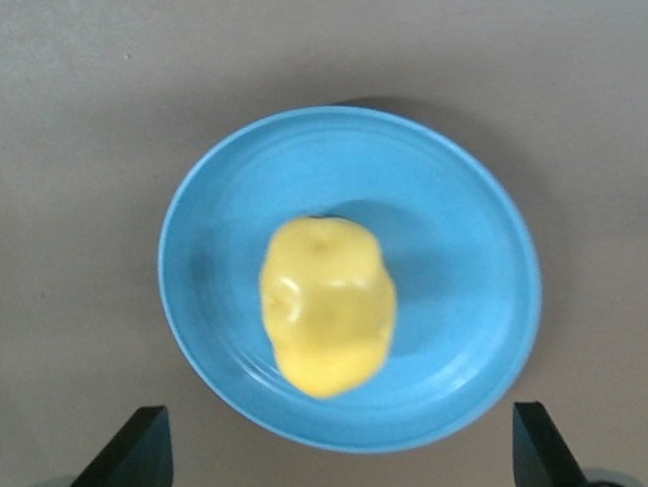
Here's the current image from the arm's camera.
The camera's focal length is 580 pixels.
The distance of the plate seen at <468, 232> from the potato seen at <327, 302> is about 79 mm.
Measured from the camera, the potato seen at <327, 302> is 279 mm away.
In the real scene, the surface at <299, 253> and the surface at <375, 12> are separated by 121 mm, point to point.
